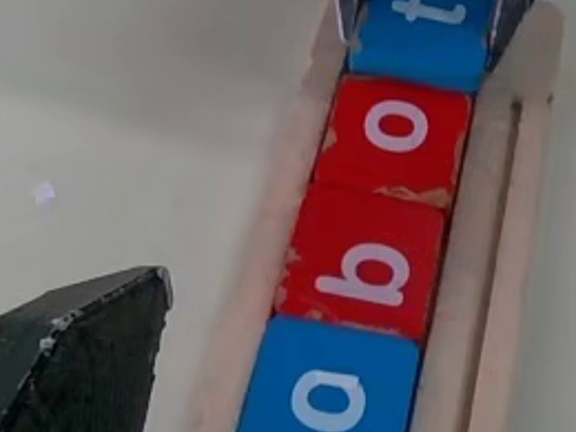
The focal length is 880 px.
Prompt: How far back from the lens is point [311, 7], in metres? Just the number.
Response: 0.229

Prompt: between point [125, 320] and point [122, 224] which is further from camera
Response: point [122, 224]

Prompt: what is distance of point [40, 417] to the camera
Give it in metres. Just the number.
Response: 0.071

